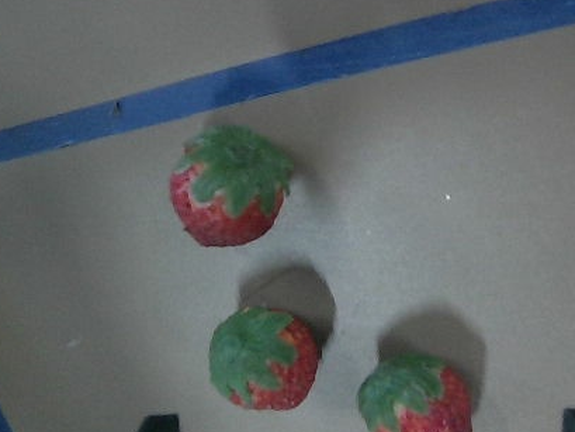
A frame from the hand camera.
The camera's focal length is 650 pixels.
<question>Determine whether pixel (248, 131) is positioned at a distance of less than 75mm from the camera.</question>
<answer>No</answer>
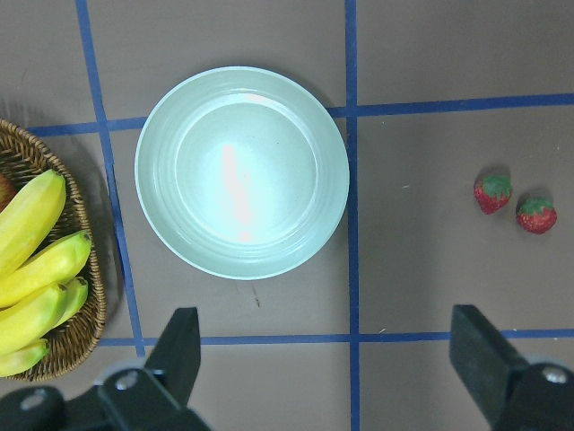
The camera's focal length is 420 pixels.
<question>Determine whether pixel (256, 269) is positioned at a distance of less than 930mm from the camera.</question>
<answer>Yes</answer>
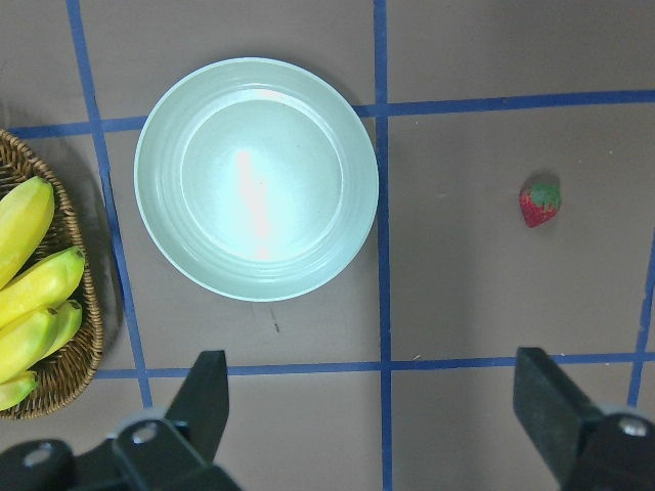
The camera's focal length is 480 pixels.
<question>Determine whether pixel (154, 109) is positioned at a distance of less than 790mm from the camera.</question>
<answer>Yes</answer>
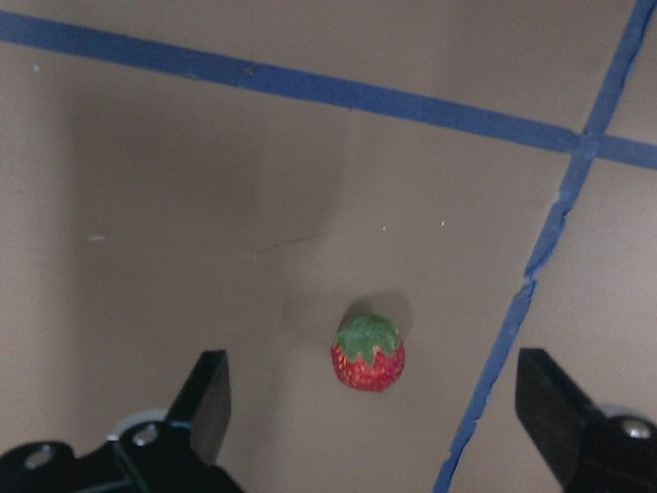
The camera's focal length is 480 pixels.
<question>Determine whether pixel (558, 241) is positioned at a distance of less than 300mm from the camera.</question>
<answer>Yes</answer>
